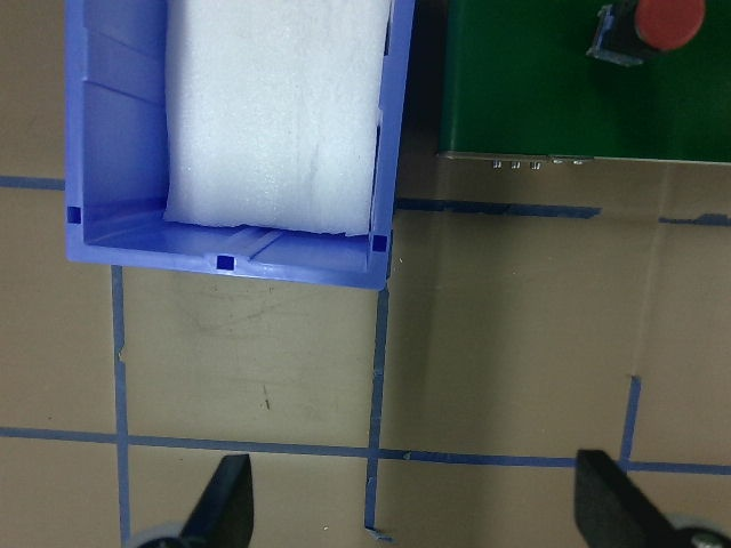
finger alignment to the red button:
156 millimetres to the right, then 185 millimetres up.
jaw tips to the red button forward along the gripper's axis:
163 millimetres.
